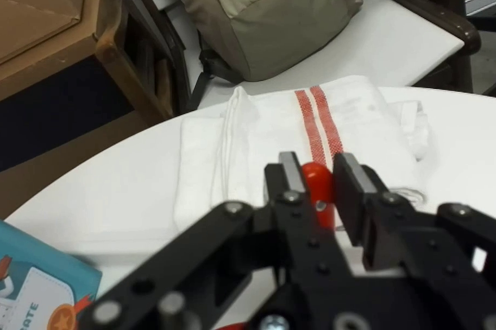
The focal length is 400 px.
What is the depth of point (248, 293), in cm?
31.3
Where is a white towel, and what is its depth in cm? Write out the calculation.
Pixel: (334, 117)
Opposite edges: (180, 161), (428, 135)
Apparent size = sqrt((428 - 180)**2 + (161 - 135)**2) = 249 px
Real size ~ 20.4 cm
Depth = focal length * real size / apparent size = 400 * 20.4 / 249 = 32.8 cm
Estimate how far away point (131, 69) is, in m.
0.595
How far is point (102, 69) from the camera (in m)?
0.734
